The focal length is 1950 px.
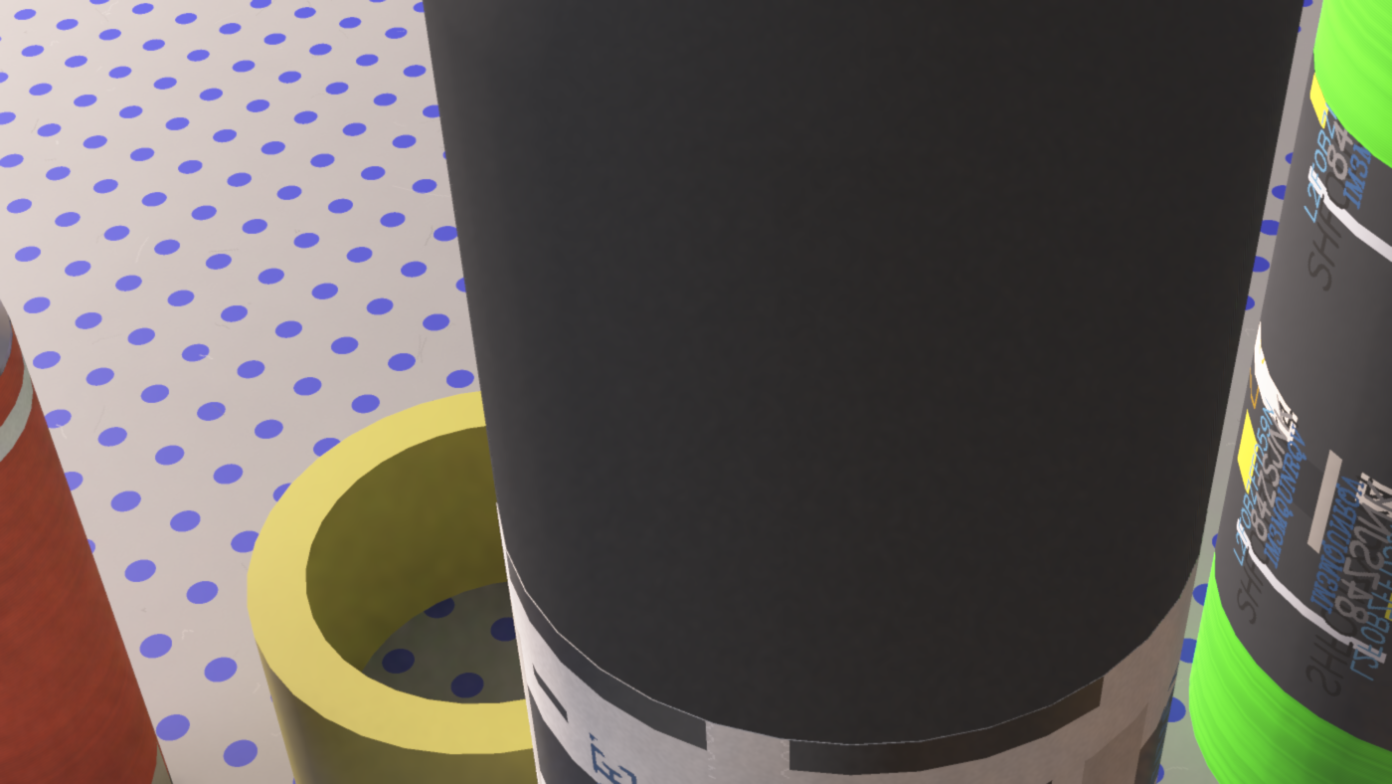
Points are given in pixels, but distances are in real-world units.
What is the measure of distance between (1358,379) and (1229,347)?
0.12m

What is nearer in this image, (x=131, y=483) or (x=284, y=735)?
(x=284, y=735)

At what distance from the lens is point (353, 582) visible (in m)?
0.41

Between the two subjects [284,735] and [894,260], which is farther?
[284,735]

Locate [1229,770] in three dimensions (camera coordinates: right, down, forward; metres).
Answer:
(0.106, 0.075, 0.389)

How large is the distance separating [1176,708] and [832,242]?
10.63 inches

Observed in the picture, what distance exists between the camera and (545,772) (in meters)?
0.26

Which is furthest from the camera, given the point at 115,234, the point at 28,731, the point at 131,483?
the point at 115,234

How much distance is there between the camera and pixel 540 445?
0.672ft

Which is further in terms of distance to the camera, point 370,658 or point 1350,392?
point 370,658

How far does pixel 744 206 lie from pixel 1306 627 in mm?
217

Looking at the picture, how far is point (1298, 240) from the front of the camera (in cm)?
31.8

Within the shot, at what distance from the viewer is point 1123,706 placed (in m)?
0.23

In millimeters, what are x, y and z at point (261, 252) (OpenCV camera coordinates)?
(-121, -39, 542)

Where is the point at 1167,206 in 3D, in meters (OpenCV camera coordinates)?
(0.042, -0.017, 0.174)

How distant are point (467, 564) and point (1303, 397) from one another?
0.19 m

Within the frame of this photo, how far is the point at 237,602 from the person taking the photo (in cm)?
44.3

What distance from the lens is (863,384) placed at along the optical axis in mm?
177

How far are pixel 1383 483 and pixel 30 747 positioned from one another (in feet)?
0.76

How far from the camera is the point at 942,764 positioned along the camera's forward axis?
21.5 centimetres

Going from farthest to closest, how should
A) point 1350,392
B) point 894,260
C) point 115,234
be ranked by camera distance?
point 115,234 → point 1350,392 → point 894,260

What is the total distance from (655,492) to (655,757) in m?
0.04

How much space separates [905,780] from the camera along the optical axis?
21.6 cm
